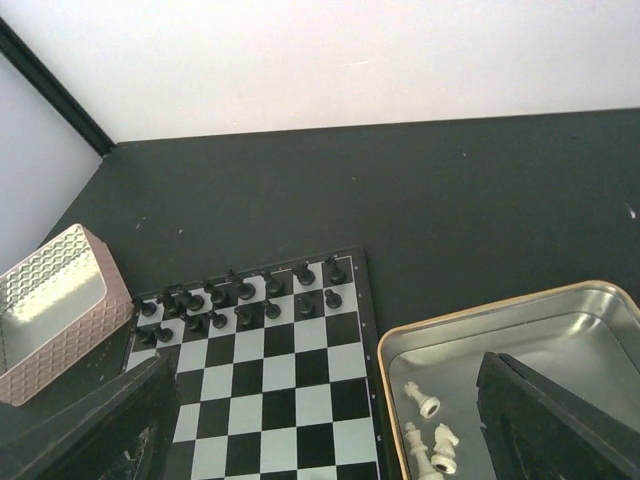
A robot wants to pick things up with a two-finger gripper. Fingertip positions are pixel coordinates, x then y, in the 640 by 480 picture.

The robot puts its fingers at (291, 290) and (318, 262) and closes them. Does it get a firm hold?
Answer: Yes

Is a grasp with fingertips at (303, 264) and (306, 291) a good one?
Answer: Yes

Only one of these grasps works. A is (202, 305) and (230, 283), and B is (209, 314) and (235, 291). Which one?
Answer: A

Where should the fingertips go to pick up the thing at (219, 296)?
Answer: [[204, 308], [230, 282]]

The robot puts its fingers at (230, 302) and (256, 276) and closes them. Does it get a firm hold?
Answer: Yes

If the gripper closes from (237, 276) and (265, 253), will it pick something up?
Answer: No

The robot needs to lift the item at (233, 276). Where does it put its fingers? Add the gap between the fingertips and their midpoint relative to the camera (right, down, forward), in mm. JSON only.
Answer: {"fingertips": [[242, 275], [247, 301]], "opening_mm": 36, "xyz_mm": [-75, 50, 414]}

